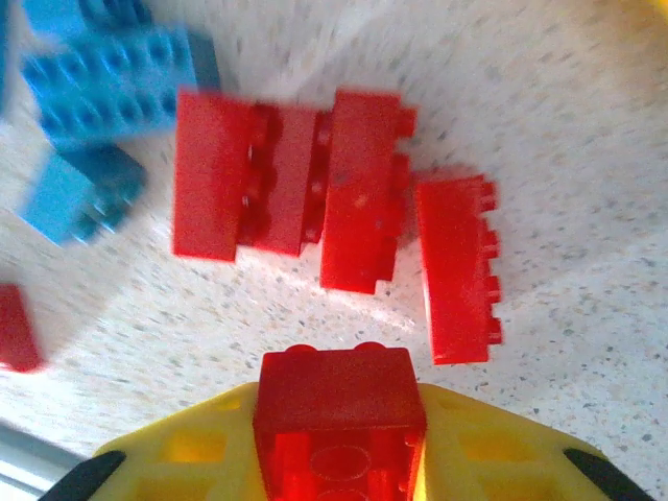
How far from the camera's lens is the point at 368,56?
0.141 meters

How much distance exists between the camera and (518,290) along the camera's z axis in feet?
0.526

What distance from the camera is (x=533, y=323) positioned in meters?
0.164

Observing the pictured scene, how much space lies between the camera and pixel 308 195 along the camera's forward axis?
0.424 ft

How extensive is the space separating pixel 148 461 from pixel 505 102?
143 millimetres

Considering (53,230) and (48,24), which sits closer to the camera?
(48,24)

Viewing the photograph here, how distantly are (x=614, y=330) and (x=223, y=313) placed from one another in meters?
0.163

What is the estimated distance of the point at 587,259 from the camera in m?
0.152

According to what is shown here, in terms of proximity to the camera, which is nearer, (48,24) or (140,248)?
(48,24)

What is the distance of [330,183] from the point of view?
0.411 feet

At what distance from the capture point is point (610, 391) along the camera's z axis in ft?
0.552

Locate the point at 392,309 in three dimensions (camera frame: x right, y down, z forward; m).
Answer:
(0.024, 0.023, 0.171)

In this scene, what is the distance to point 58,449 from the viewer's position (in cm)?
23.6

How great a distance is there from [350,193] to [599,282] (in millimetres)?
105

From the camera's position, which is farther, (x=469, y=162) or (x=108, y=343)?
(x=108, y=343)

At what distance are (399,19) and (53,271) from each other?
0.187m

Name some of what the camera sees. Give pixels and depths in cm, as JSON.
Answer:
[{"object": "red brick", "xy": [339, 412], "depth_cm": 7.2}]

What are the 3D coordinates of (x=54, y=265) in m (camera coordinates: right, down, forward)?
(-0.133, 0.005, 0.191)
